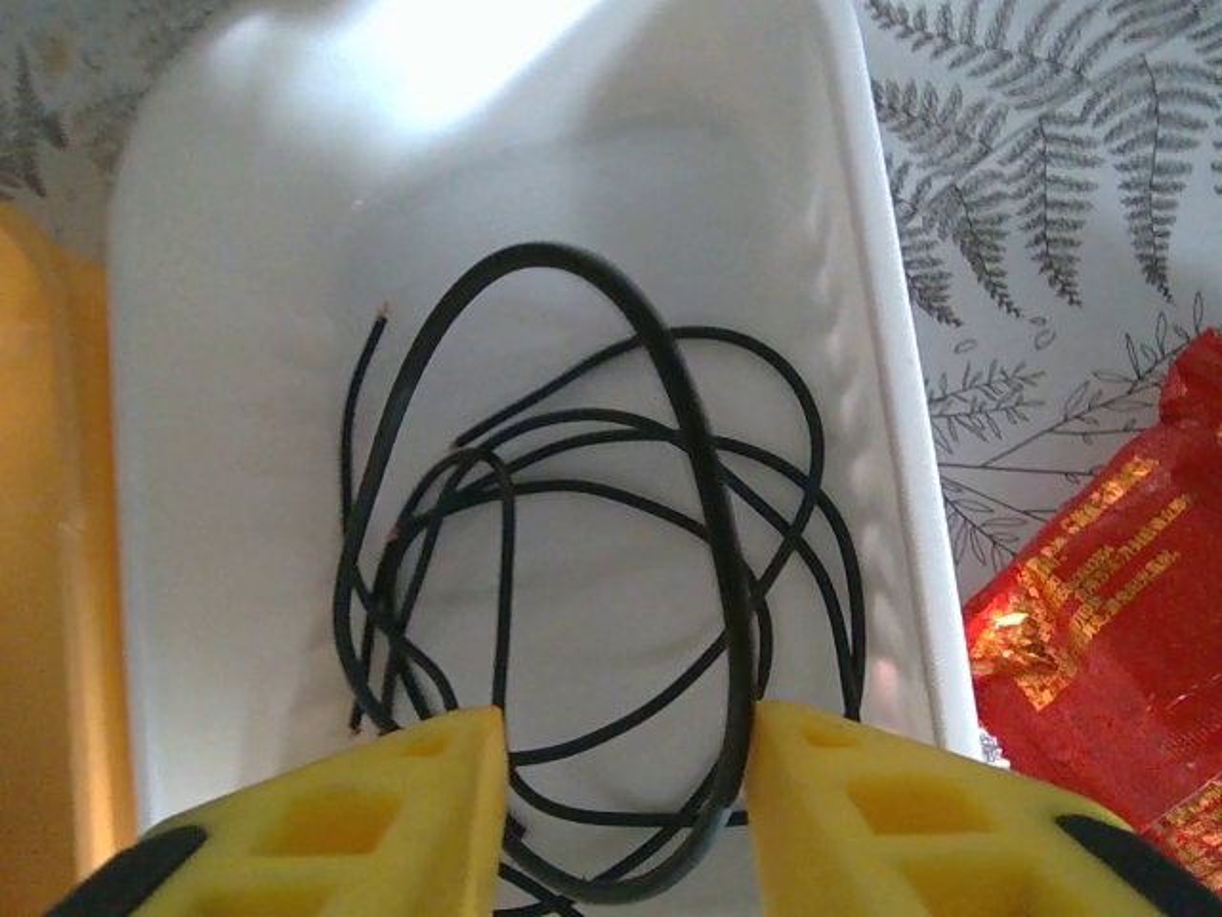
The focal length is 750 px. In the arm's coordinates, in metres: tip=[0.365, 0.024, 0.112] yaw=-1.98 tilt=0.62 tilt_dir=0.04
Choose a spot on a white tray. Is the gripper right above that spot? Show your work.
White tray: at (333, 153)
Going straight down, the gripper lands at: (737, 643)
Gap right in the image ≈ -0.097 m
Gap up in the image ≈ 0.128 m
Image right, in the arm's axes = (cos(yaw), sin(yaw)) = (cos(-1.98), sin(-1.98)) = (-0.398, -0.917)
Image up, in the arm's axes = (-sin(yaw), cos(yaw)) = (0.917, -0.398)
Move = gap right × image right + gap up × image up = -0.097 × (-0.398, -0.917) + 0.128 × (0.917, -0.398) = (0.156, 0.038) m
Target = tip + move = (0.365, 0.024) + (0.156, 0.038) = (0.521, 0.062) m
Length of the move = √(0.156² + 0.038²) = 0.161 m
Lined up (within 0.02 m)? 0.161 ≥ 0.02, so no
